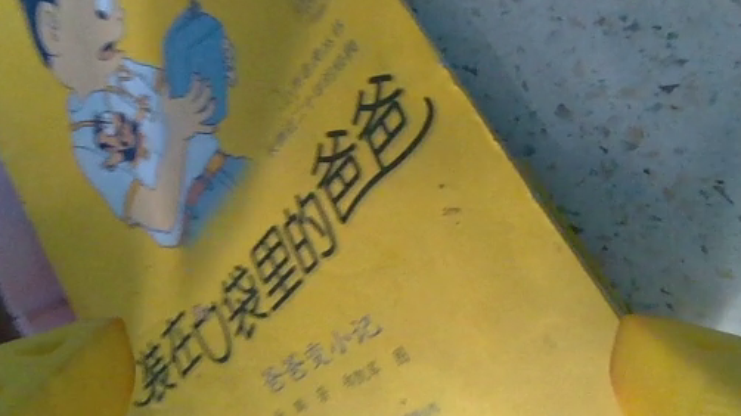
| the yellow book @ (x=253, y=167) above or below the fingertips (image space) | above |
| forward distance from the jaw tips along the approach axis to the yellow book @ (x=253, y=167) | 52 millimetres |
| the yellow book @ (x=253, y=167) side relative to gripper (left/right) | left |
